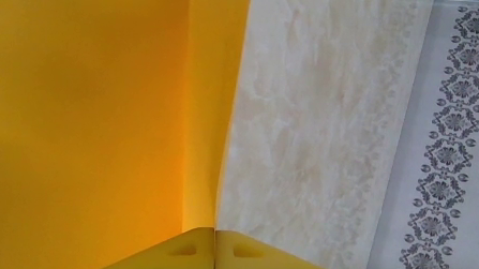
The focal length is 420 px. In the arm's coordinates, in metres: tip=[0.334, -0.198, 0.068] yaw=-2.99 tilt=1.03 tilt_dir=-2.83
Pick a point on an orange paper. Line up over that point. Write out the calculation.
Orange paper: at (72, 100)
Where the gripper would land: (62, 189)
Gap right in the picture ~ 0.006 m
Gap up in the picture ~ 0.025 m
Picture right, in the arm's axes = (cos(yaw), sin(yaw)) = (cos(-2.99), sin(-2.99)) = (-0.989, -0.151)
Picture up, in the arm's axes = (-sin(yaw), cos(yaw)) = (0.151, -0.989)
Move = gap right * picture right + gap up * picture up = 0.006 * (-0.989, -0.151) + 0.025 * (0.151, -0.989) = (-0.002, -0.026) m
Goal = tip + move = (0.334, -0.198) + (-0.002, -0.026) = (0.332, -0.224) m
Length of the move = sqrt((-0.002)**2 + (-0.026)**2) = 0.026 m
Lined up to begin with (within 0.02 m)? 0.026 >= 0.02, so no
